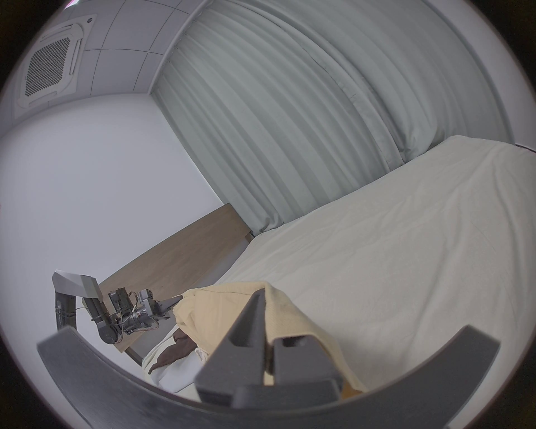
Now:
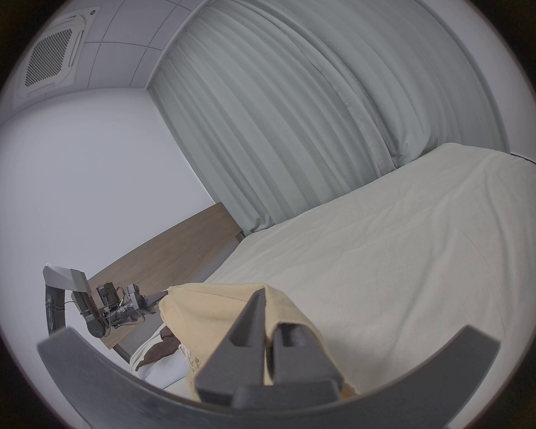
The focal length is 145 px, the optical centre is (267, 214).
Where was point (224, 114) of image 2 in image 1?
[229, 115]
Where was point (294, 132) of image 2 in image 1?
[300, 130]
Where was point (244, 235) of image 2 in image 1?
[254, 235]
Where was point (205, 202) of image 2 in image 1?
[213, 204]
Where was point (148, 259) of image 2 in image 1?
[159, 262]
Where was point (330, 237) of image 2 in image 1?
[343, 234]
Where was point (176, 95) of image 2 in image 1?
[180, 98]
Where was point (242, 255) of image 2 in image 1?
[253, 256]
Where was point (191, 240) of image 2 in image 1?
[201, 241]
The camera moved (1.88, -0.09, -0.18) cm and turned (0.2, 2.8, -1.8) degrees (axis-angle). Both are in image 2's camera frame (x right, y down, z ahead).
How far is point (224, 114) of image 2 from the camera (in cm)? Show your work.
Same point in image 1: (229, 115)
Lens distortion: too large to triangulate
Depth by eye ≈ 110.5 cm
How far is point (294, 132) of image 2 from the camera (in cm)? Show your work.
Same point in image 1: (300, 130)
Lens distortion: too large to triangulate
Depth by eye ≈ 98.0 cm
